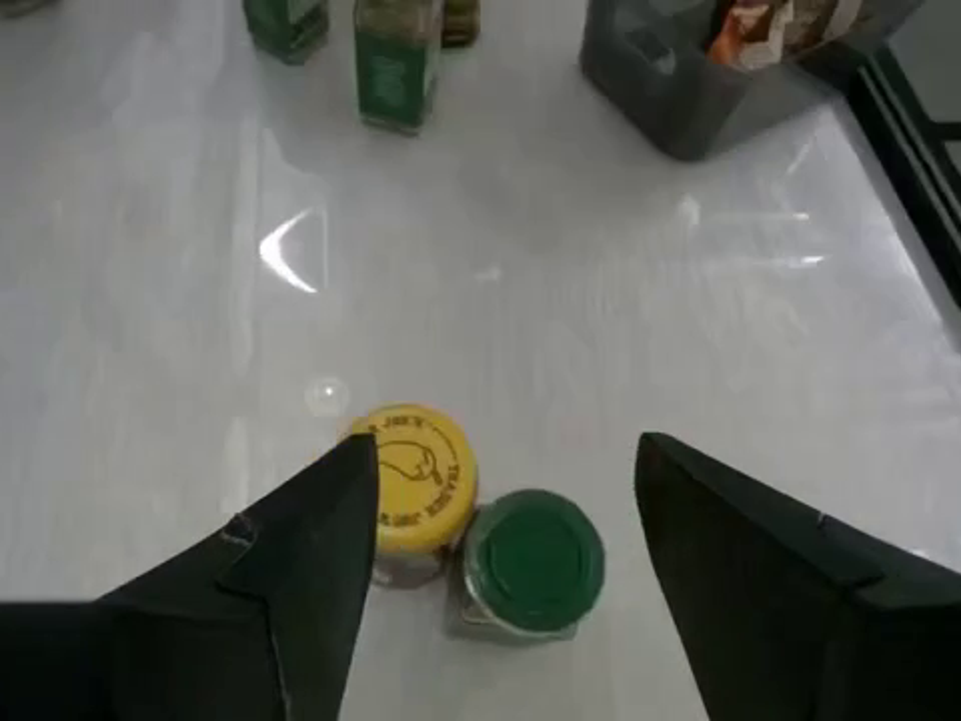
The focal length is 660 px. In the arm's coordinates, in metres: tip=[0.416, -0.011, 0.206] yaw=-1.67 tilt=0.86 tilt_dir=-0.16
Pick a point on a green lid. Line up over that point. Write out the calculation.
Green lid: at (533, 543)
Spot straight below the gripper: (472, 581)
Gap right in the picture ≈ 0.019 m
Gap up in the picture ≈ 0.010 m
Picture right, in the arm's axes = (cos(yaw), sin(yaw)) = (cos(-1.67), sin(-1.67)) = (-0.099, -0.995)
Picture up, in the arm's axes = (-sin(yaw), cos(yaw)) = (0.995, -0.099)
Move = gap right * picture right + gap up * picture up = 0.019 * (-0.099, -0.995) + 0.010 * (0.995, -0.099) = (0.008, -0.020) m
Target = tip + move = (0.416, -0.011) + (0.008, -0.020) = (0.424, -0.031) m
Length of the move = sqrt(0.008^2 + (-0.020)^2) = 0.022 m
Lined up before the move (within 0.02 m)? 0.022 >= 0.02, so no
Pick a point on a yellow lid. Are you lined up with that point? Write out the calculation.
Yellow lid: at (421, 443)
Spot straight below the gripper: (472, 581)
Gap right in the picture ≈ -0.017 m
Gap up in the picture ≈ 0.042 m
Picture right, in the arm's axes = (cos(yaw), sin(yaw)) = (cos(-1.67), sin(-1.67)) = (-0.099, -0.995)
Picture up, in the arm's axes = (-sin(yaw), cos(yaw)) = (0.995, -0.099)
Move = gap right * picture right + gap up * picture up = -0.017 * (-0.099, -0.995) + 0.042 * (0.995, -0.099) = (0.043, 0.013) m
Target = tip + move = (0.416, -0.011) + (0.043, 0.013) = (0.459, 0.002) m
Length of the move = sqrt(0.043^2 + 0.013^2) = 0.045 m
Lined up (within 0.02 m)? 0.045 >= 0.02, so no
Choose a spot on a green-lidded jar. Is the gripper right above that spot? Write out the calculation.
Green-lidded jar: at (297, 39)
Spot straight below the gripper: (472, 581)
Gap right in the picture ≈ -0.106 m
Gap up in the picture ≈ 0.352 m
Picture right, in the arm's axes = (cos(yaw), sin(yaw)) = (cos(-1.67), sin(-1.67)) = (-0.099, -0.995)
Picture up, in the arm's axes = (-sin(yaw), cos(yaw)) = (0.995, -0.099)
Move = gap right * picture right + gap up * picture up = -0.106 * (-0.099, -0.995) + 0.352 * (0.995, -0.099) = (0.361, 0.071) m
Target = tip + move = (0.416, -0.011) + (0.361, 0.071) = (0.777, 0.060) m
Length of the move = sqrt(0.361^2 + 0.071^2) = 0.368 m
Lined up (within 0.02 m)? 0.368 >= 0.02, so no
